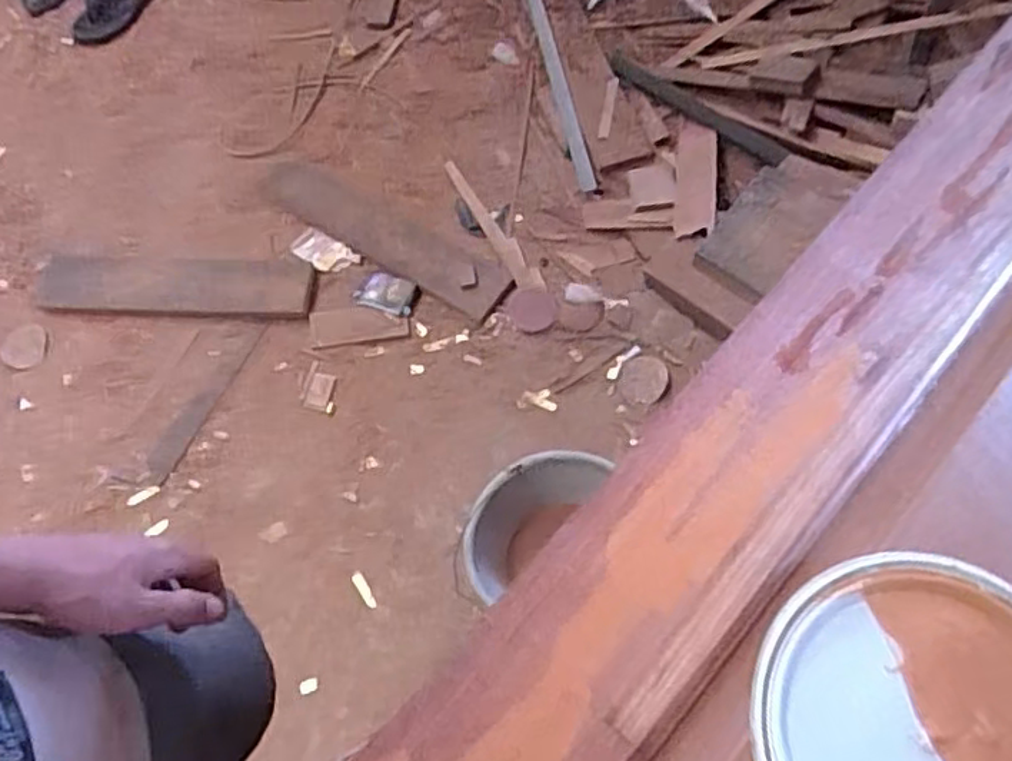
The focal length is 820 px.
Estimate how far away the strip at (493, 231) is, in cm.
156.4
